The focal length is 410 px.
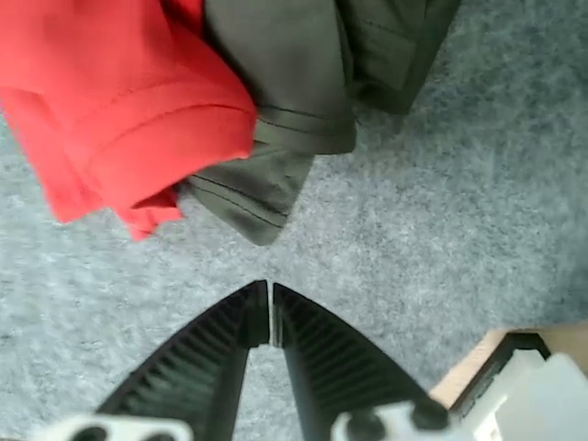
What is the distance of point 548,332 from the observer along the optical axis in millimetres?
190

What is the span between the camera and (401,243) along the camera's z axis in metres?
0.187

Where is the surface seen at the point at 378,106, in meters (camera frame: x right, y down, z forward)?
(0.035, -0.047, 0.167)

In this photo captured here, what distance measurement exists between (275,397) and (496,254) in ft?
0.439

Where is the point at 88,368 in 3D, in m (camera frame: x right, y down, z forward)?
(-0.119, 0.086, 0.243)

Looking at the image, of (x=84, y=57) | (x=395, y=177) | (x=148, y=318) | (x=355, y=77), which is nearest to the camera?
(x=84, y=57)

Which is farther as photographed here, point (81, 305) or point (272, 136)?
point (81, 305)

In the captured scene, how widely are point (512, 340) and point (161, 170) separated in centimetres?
17.4

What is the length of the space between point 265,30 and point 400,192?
0.298ft

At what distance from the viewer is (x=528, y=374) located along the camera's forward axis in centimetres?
17.3

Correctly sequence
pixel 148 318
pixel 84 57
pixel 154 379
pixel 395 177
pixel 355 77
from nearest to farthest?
1. pixel 154 379
2. pixel 84 57
3. pixel 355 77
4. pixel 395 177
5. pixel 148 318

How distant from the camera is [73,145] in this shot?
0.391 feet

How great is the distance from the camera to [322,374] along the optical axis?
92 mm

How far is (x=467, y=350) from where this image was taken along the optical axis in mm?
191

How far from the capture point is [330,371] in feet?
0.304

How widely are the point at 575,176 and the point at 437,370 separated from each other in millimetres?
104

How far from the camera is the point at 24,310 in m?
0.240

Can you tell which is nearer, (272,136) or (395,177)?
(272,136)

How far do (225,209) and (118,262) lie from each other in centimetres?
7.5

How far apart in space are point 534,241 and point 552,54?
7.4cm

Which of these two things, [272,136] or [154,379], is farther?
[272,136]

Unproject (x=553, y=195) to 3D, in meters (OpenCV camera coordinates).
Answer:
(0.107, -0.011, 0.170)

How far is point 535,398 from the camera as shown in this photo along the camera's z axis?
161 mm
